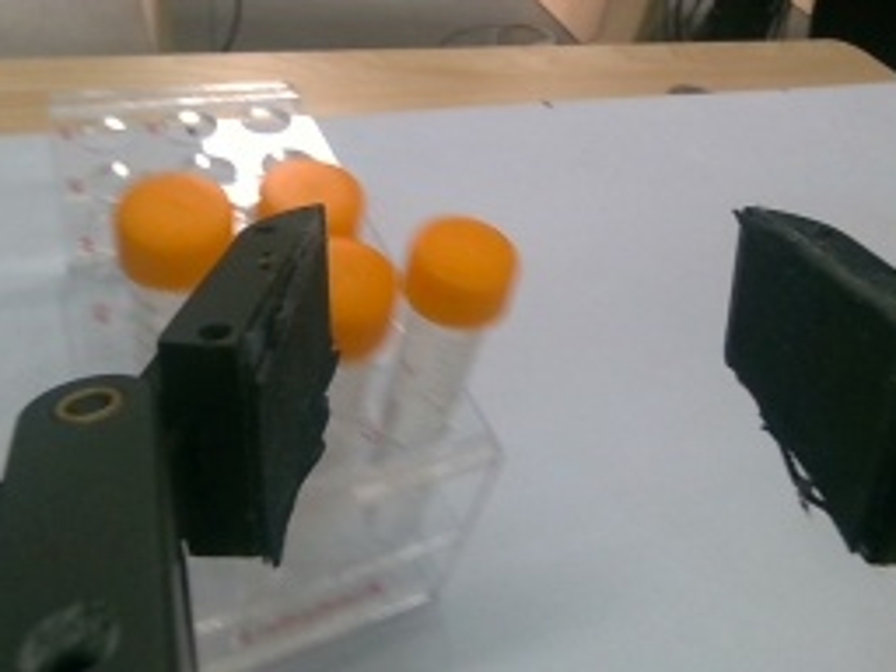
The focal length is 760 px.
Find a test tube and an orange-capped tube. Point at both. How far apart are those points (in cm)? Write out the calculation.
Test tube: at (463, 253), depth ~ 14.0 cm
Orange-capped tube: at (302, 183), depth ~ 14.4 cm
Difference in the image plane ~ 3.3 cm
Depth difference = 14.4 - 14.0 = 0.4 cm
Total distance = sqrt(difference in the image plane**2 + depth difference**2) = sqrt(3.3**2 + 0.4**2) = 3.3 cm
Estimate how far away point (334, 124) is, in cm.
38.2
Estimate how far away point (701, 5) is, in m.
1.76
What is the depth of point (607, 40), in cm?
195.7
